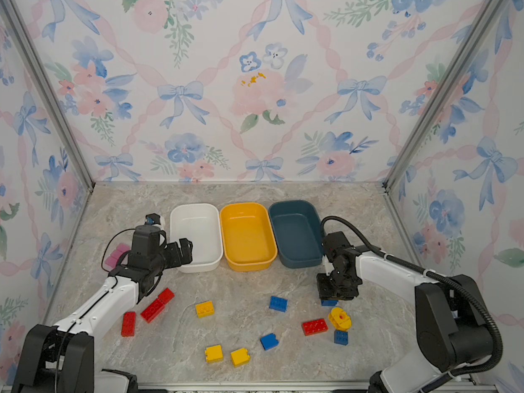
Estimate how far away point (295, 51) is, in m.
0.889
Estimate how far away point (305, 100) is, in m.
1.003
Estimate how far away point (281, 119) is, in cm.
106.1
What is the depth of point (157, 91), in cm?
97.7
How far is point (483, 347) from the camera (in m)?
0.468
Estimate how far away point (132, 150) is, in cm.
115.1
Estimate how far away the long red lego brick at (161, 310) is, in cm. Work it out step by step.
True size ≈ 10.2 cm
Edge pixels: (148, 323), (174, 297)
Size in pixels = sqrt((174 - 148)^2 + (323 - 297)^2) = 37 px
Focal length ≈ 310 px
Distance from the camera = focal length * true size / size in pixels = 310 * 10.2 / 37 = 85.5 cm
